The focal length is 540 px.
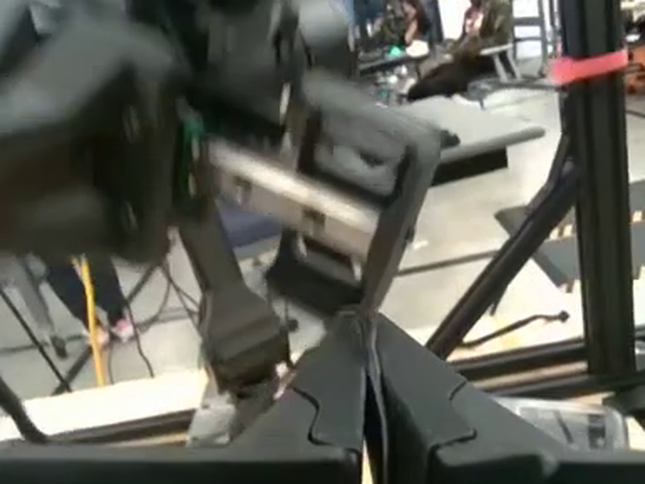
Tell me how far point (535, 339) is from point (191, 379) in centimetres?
43.9

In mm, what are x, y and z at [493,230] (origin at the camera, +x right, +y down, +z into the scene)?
(831, -56, 2663)

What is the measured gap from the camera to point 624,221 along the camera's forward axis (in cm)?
47.1

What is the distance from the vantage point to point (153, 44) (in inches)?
4.47

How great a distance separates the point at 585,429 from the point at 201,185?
44.8 centimetres

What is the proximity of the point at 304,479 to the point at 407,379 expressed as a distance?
0.150ft

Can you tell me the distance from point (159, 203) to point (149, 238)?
0.033ft

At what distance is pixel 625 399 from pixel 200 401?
45.7 centimetres

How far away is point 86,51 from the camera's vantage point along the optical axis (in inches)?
4.52

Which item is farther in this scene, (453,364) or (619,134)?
(453,364)

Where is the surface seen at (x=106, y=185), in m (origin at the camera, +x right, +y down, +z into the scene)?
(-0.052, -0.014, 0.129)

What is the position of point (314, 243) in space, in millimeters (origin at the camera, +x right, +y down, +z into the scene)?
(-2, 0, 140)

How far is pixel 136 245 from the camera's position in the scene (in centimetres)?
13.4

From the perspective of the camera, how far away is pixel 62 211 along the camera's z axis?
12.3 centimetres

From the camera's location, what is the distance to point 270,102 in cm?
13.2

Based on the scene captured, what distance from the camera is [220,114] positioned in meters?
0.133

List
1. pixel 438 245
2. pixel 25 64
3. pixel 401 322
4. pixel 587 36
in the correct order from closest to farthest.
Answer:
pixel 25 64 → pixel 587 36 → pixel 401 322 → pixel 438 245

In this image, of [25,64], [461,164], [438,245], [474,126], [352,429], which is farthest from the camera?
[438,245]

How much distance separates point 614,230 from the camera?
1.548 ft

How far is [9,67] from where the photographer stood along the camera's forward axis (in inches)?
4.71

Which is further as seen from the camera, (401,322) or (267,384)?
(401,322)

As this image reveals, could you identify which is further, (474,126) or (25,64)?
(474,126)

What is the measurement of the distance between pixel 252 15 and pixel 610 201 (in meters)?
0.413
